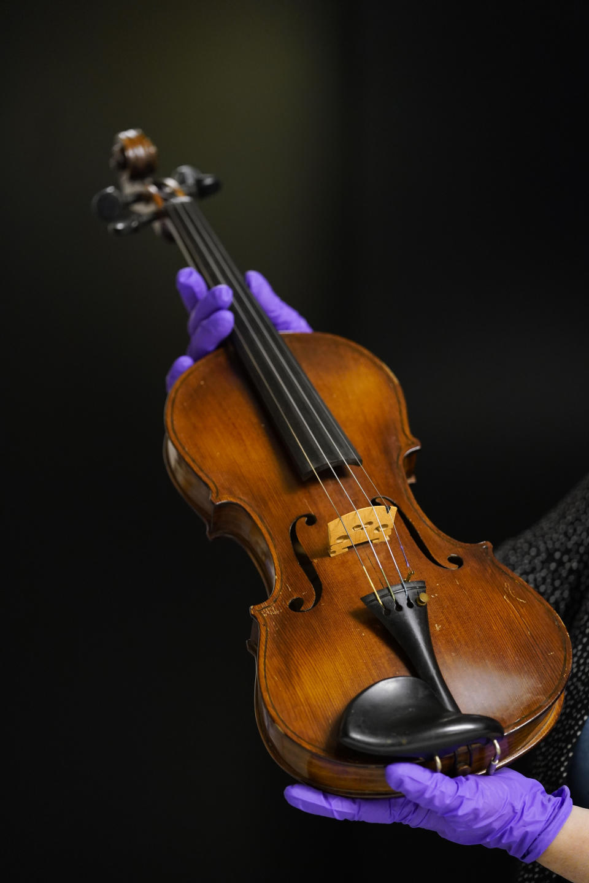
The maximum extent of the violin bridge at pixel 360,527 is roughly 0.047 m.
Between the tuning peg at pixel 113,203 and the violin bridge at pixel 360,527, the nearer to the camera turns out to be the violin bridge.
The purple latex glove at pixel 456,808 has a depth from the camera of 0.690 m.
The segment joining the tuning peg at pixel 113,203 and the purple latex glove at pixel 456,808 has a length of 0.625 m.
